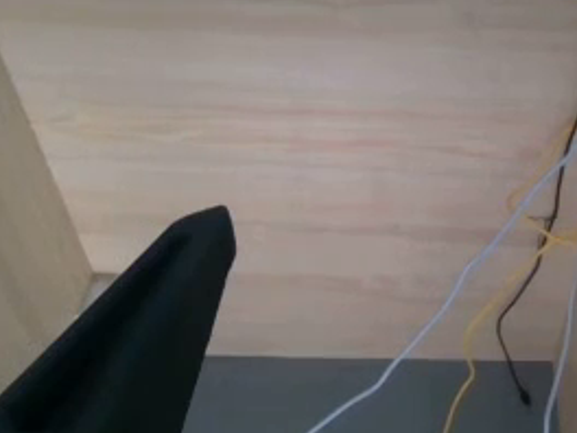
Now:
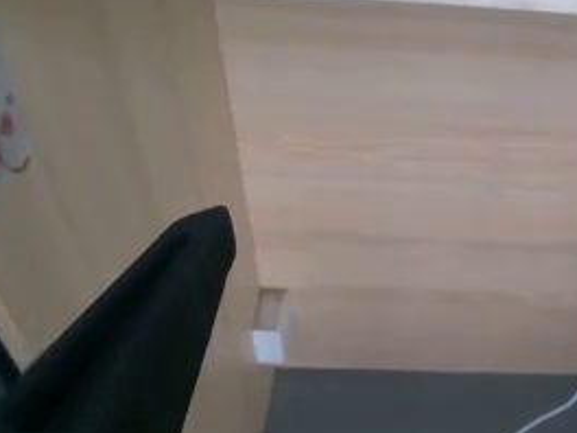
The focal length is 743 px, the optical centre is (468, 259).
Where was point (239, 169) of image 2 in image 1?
[41, 153]
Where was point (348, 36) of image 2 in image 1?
[110, 16]
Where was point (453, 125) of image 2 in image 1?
[240, 106]
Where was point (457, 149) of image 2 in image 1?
[250, 130]
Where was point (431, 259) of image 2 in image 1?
[254, 242]
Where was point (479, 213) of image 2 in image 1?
[290, 195]
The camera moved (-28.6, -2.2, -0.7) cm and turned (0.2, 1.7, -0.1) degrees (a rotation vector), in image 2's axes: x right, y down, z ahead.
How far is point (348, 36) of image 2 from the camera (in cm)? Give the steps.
In image 1: (110, 16)
Lens distortion: small
Without the rotation = (110, 16) rotated by (-0.2, -1.7, 0.1) degrees = (83, 15)
Parallax in x = 83 - 348 = -265 px
Pixels from centre = 83 - 468 = -385 px
Depth = (focal length × move right - pixels from centre × move ahead) / parallax = (743 × (-28.6) - (-385) × (-0.7)) / (-265) = (-21249.8 - 269.5) / (-265) = -21519.3 / (-265) = 81.2 cm
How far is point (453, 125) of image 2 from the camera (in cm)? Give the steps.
In image 1: (240, 106)
Lens distortion: small
Without the rotation = (240, 106) rotated by (-0.2, -1.7, 0.1) degrees = (216, 107)
Parallax in x = 216 - 453 = -237 px
Pixels from centre = 216 - 468 = -252 px
Depth = (focal length × move right - pixels from centre × move ahead) / parallax = (743 × (-28.6) - (-252) × (-0.7)) / (-237) = (-21249.8 - 176.4) / (-237) = -21426.2 / (-237) = 90.4 cm
